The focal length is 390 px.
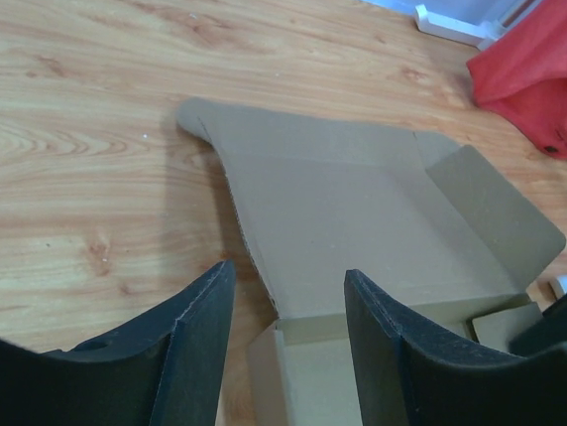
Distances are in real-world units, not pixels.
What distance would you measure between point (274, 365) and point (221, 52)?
33.7 centimetres

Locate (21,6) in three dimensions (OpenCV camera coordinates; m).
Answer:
(-0.238, -0.187, 0.357)

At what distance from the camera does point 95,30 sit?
378 millimetres

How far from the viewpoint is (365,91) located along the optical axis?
0.505 meters

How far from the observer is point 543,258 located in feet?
1.133

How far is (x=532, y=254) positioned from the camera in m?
0.353

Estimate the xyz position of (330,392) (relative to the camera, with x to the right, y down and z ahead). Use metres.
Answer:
(0.036, 0.139, 0.293)

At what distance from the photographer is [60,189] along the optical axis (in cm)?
29.1

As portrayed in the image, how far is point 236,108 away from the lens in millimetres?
401

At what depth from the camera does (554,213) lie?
54.7 cm

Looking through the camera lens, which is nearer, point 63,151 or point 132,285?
point 132,285

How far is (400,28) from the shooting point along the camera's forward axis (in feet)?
2.061

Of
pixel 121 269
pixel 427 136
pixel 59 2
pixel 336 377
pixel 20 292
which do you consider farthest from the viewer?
pixel 427 136

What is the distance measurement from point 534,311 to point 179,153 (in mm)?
350

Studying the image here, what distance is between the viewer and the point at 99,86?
13.72 inches

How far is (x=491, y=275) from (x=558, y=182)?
1.165ft

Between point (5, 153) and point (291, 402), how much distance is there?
27.2 centimetres

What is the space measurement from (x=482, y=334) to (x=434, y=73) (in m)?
0.415

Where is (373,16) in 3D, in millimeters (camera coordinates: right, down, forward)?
(141, -307, 609)

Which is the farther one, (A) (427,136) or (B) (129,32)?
(A) (427,136)

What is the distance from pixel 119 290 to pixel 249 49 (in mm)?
314

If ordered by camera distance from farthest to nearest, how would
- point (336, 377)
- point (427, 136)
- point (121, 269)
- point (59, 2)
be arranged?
point (427, 136), point (59, 2), point (336, 377), point (121, 269)

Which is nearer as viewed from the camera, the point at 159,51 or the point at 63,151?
the point at 63,151
